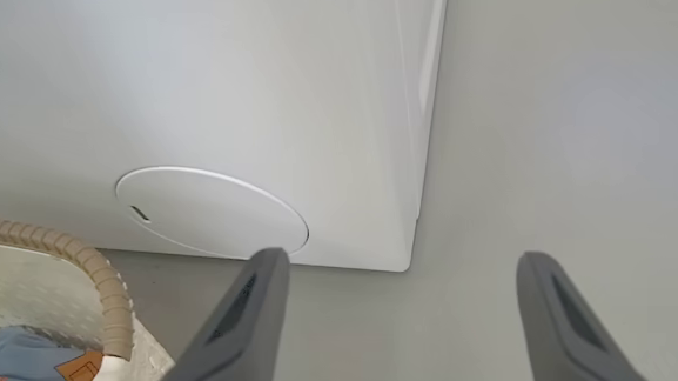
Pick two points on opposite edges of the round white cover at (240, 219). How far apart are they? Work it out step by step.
Actual span ≈ 10.7 cm
Opposite edges: (115, 197), (308, 232)
Span in the image = √((308 - 115)² + (232 - 197)²) = 196 px
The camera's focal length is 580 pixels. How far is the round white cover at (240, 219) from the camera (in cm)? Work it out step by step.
Distance from the camera = focal length · actual span / span in the image = 580 · 10.7 / 196 = 31.7 cm
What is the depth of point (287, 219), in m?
0.31
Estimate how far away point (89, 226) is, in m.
0.35
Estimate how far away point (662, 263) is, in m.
0.35
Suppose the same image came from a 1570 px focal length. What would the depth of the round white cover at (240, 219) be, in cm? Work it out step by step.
Distance from the camera = focal length · actual span / span in the image = 1570 · 10.7 / 196 = 85.7 cm
